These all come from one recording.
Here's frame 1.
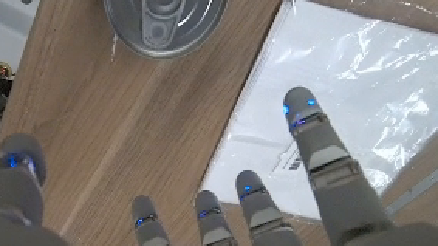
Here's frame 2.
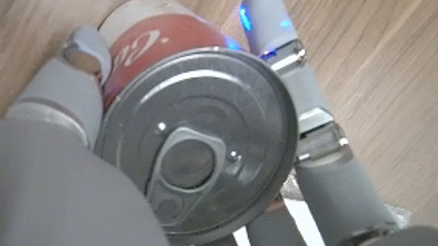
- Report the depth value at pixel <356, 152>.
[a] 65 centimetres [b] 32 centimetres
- [b]
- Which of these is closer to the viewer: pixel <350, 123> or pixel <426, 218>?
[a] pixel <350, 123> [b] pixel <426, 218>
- [a]
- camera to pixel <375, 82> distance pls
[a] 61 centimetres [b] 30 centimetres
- [b]
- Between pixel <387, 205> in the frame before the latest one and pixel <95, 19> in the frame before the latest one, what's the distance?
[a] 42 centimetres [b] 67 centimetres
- [a]
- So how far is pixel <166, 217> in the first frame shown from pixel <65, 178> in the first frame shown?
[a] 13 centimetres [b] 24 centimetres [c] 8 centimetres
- [a]
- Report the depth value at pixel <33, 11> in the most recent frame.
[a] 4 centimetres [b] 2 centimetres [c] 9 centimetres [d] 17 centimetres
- [d]
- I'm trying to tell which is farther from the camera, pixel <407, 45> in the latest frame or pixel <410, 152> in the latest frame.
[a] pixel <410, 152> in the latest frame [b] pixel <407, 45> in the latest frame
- [a]
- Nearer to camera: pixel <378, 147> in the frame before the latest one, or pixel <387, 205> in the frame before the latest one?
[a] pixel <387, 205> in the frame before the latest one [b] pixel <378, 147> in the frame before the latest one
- [b]
